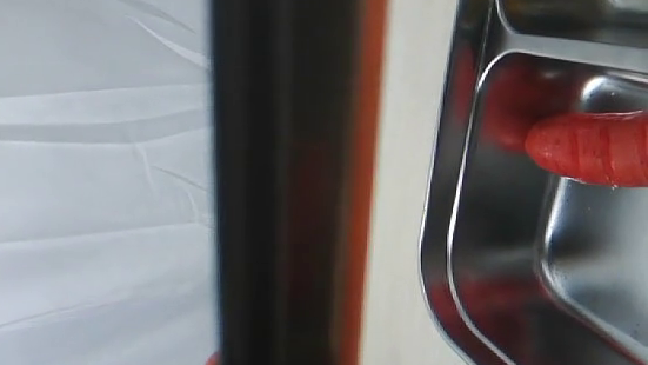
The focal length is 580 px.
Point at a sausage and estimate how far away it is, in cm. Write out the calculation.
Location: (586, 147)
Endpoints: (586, 114), (586, 183)
Span in the image = 183 - 114 = 69 px
Actual span ≈ 2.7 cm
Distance from the camera = focal length × actual span / span in the image = 580 × 2.7 / 69 = 22.7 cm
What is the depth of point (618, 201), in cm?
24.7
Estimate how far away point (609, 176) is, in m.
0.22
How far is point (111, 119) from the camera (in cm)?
57.4
